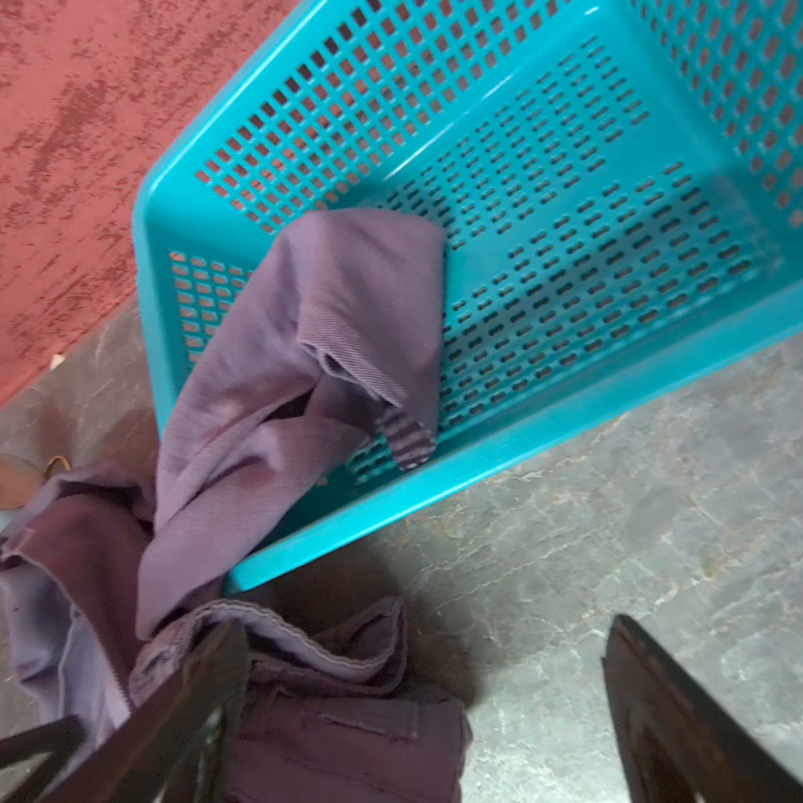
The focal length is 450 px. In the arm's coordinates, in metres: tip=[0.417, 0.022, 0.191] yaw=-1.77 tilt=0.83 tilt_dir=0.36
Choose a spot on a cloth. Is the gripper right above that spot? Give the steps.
Cloth: at (327, 341)
Going straight down, the gripper lands at: (580, 552)
Offset right in the picture ≈ -0.099 m
Offset up in the picture ≈ 0.101 m
Picture right, in the arm's axes = (cos(yaw), sin(yaw)) = (cos(-1.77), sin(-1.77)) = (-0.198, -0.980)
Picture up, in the arm's axes = (-sin(yaw), cos(yaw)) = (0.980, -0.198)
Move = offset right × picture right + offset up × picture up = -0.099 × (-0.198, -0.980) + 0.101 × (0.980, -0.198) = (0.119, 0.077) m
Target = tip + move = (0.417, 0.022) + (0.119, 0.077) = (0.536, 0.099) m
Length of the move = √(0.119² + 0.077²) = 0.142 m
Lined up (within 0.02 m)? 0.142 ≥ 0.02, so no
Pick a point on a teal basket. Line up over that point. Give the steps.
Teal basket: at (688, 171)
Going straight down, the gripper lands at: (580, 552)
Offset right in the picture ≈ 0.072 m
Offset up in the picture ≈ 0.186 m
Picture right, in the arm's axes = (cos(yaw), sin(yaw)) = (cos(-1.77), sin(-1.77)) = (-0.198, -0.980)
Picture up, in the arm's axes = (-sin(yaw), cos(yaw)) = (0.980, -0.198)
Move = offset right × picture right + offset up × picture up = 0.072 × (-0.198, -0.980) + 0.186 × (0.980, -0.198) = (0.168, -0.107) m
Target = tip + move = (0.417, 0.022) + (0.168, -0.107) = (0.585, -0.085) m
Length of the move = √(0.168² + (-0.107)²) = 0.199 m
Lined up before the move (within 0.02 m)? 0.199 ≥ 0.02, so no
